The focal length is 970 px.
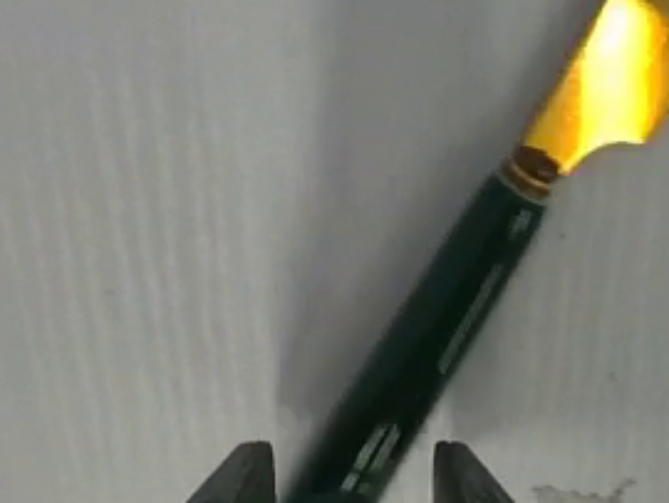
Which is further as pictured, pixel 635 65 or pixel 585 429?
pixel 585 429

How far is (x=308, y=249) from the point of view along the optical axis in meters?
0.14

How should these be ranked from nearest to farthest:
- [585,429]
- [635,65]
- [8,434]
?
[635,65]
[585,429]
[8,434]

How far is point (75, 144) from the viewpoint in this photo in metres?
0.15

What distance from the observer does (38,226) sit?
15.3cm

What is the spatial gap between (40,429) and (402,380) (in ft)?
0.22

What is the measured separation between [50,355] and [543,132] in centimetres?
8.8

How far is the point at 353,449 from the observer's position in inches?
5.94

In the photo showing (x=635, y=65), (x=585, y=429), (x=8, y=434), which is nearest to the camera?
(x=635, y=65)

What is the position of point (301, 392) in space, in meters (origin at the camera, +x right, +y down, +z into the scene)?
(-0.005, 0.023, 0.154)

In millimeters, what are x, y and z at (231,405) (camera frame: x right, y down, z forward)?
(-17, 25, 157)

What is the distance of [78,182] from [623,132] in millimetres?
79

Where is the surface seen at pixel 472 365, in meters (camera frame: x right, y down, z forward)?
(0.021, 0.017, 0.145)

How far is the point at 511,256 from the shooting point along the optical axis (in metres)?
0.14

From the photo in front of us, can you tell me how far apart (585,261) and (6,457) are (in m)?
0.11

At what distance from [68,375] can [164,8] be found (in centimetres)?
6.4

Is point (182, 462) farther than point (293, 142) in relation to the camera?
Yes

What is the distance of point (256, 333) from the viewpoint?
151mm

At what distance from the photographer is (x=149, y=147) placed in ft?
0.47

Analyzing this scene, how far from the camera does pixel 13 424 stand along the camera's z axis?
6.65 inches

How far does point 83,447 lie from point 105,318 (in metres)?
0.03

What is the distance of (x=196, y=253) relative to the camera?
0.15 meters
